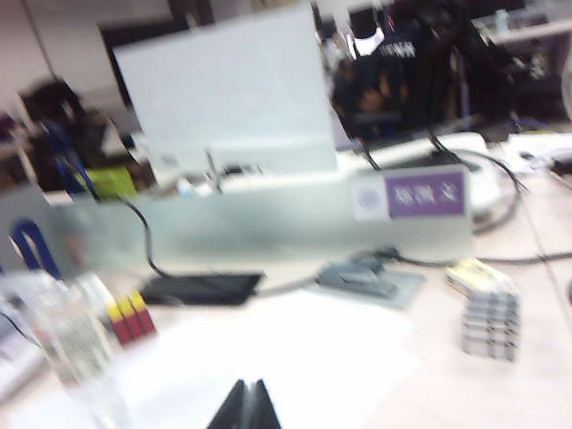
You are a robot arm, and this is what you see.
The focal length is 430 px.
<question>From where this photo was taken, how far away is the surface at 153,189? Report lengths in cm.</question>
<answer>126.9 cm from the camera.</answer>
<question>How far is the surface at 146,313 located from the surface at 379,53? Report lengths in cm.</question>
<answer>Approximately 267.0 cm.</answer>
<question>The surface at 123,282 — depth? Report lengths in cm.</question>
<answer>Roughly 92.4 cm from the viewpoint.</answer>
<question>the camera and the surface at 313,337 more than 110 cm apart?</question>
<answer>no</answer>
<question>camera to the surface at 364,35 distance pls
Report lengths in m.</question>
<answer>I'd estimate 3.404 m.</answer>
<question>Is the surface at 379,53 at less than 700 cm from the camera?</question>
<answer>yes</answer>
